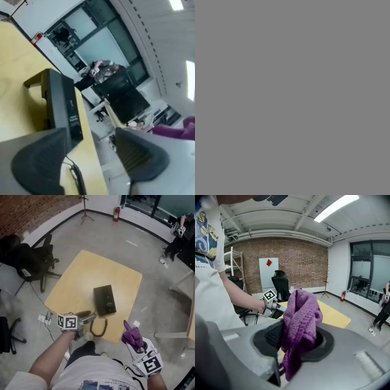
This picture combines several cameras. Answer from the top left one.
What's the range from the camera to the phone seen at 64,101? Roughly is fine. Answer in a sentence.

The phone seen at 64,101 sits 20 cm from the camera.

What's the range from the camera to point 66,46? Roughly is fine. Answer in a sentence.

Point 66,46 sits 227 cm from the camera.

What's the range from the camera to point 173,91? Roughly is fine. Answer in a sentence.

Point 173,91 sits 299 cm from the camera.

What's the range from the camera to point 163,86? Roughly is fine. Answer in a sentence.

Point 163,86 sits 344 cm from the camera.

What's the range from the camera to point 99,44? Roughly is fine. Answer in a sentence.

Point 99,44 sits 248 cm from the camera.

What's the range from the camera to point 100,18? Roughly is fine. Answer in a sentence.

Point 100,18 sits 209 cm from the camera.

